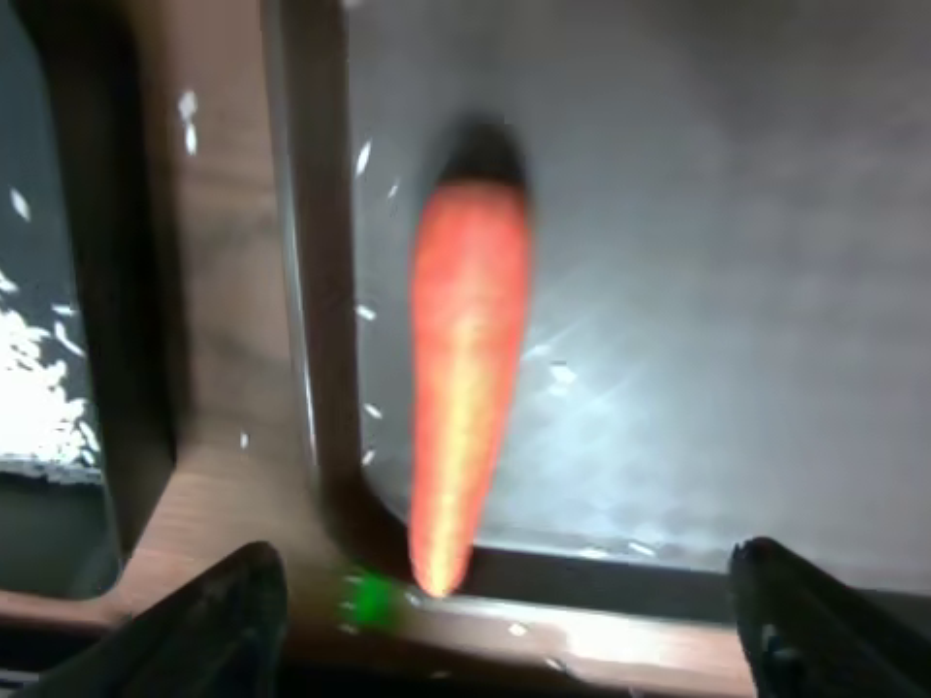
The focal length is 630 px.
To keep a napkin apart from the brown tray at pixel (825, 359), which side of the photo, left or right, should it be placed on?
left

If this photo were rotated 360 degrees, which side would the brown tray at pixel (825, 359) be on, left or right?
right

